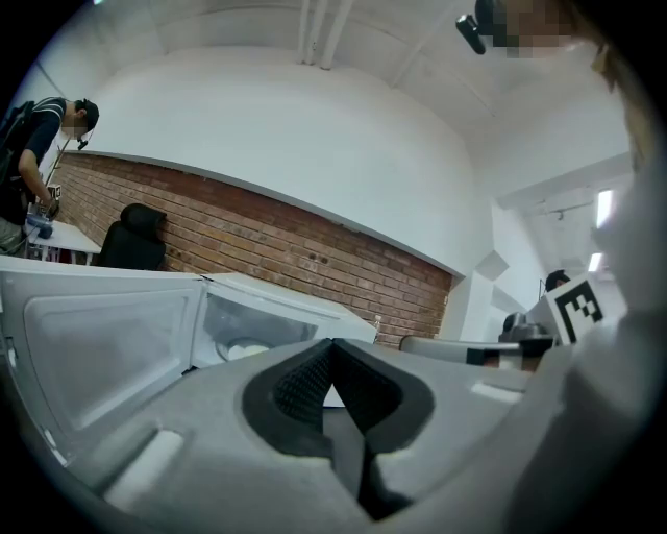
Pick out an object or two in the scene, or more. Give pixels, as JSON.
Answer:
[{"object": "dish", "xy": [248, 349]}]

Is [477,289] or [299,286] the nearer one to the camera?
[299,286]

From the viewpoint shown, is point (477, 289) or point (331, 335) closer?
point (331, 335)

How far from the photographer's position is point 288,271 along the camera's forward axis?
0.835m

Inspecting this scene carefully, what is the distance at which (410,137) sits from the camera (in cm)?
94.6

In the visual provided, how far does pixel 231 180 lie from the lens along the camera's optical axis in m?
0.694

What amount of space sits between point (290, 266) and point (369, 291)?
49.6cm

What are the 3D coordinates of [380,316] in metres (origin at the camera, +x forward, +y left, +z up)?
(0.966, -0.306, -0.328)

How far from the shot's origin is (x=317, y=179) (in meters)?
0.761

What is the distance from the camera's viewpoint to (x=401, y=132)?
3.053 ft

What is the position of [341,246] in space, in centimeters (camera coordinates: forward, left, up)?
(91.4, -4.6, 11.3)

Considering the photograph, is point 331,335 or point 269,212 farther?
point 269,212

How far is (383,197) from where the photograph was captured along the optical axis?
0.852 m

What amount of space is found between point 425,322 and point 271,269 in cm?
114.9

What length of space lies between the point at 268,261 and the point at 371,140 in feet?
3.303

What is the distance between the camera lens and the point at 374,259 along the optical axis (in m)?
0.966

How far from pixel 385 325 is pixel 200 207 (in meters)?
1.356

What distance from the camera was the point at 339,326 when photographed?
37.1cm
